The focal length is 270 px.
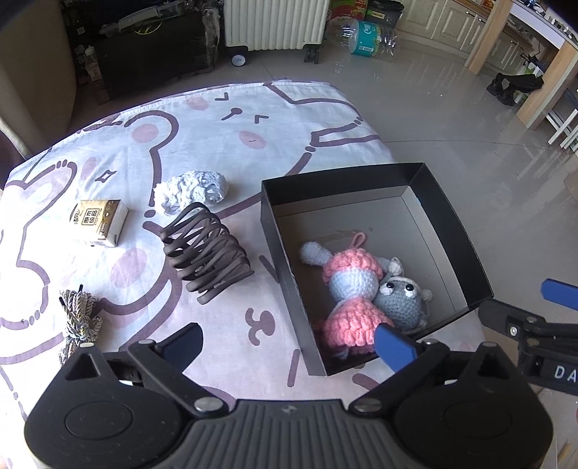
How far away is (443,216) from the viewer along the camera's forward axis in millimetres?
267

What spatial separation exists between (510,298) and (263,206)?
2.111 feet

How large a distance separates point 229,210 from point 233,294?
10.0 centimetres

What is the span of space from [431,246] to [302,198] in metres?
0.17

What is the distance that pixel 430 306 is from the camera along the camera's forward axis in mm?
277

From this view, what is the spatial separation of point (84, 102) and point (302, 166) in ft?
2.98

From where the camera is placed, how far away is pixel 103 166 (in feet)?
1.03

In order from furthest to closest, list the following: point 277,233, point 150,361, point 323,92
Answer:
point 323,92
point 277,233
point 150,361

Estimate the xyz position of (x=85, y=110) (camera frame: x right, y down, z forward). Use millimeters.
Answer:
(-685, -517, 605)

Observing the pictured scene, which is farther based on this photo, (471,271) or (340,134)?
(340,134)

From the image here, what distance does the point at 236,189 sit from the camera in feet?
1.02

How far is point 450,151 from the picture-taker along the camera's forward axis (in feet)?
2.21

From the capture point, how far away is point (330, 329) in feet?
0.68

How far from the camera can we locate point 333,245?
0.959 feet

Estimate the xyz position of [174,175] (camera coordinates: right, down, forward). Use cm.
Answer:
(-14.7, -11.5, 31.5)

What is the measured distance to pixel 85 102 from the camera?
622 millimetres

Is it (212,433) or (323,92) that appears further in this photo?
(323,92)

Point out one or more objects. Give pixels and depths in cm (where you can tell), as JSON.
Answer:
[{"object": "coiled cord", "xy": [80, 318]}, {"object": "grey crochet mouse", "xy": [401, 299], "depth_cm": 22.2}, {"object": "dark wire rack", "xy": [206, 249]}, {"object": "printed sheet", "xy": [224, 144], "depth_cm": 34.3}, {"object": "black box", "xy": [289, 281], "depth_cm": 21.7}, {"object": "crumpled grey cloth", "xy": [192, 191], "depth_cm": 26.1}]
